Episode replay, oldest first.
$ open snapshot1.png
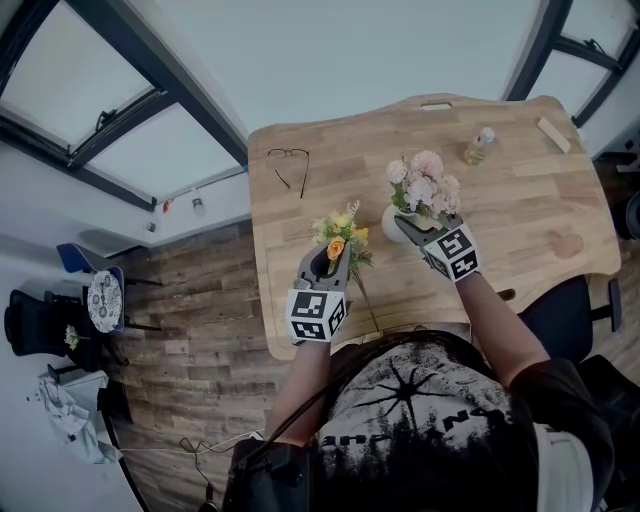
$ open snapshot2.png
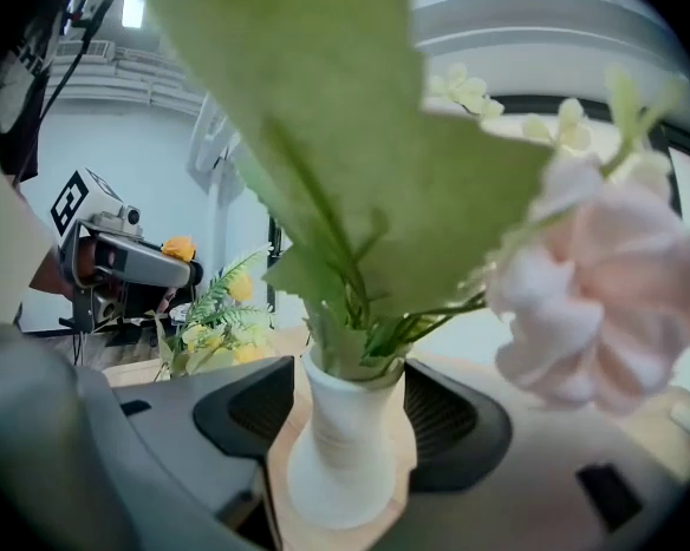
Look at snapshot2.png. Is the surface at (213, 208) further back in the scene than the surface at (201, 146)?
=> Yes
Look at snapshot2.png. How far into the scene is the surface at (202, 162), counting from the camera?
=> Somewhere near 1.53 meters.
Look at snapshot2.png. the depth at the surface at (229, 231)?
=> The surface at (229, 231) sits about 1.81 meters away.
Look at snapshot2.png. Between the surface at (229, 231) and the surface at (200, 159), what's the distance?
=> I'd say 0.95 meters.
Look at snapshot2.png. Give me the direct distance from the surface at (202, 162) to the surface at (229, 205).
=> It's about 0.65 meters.
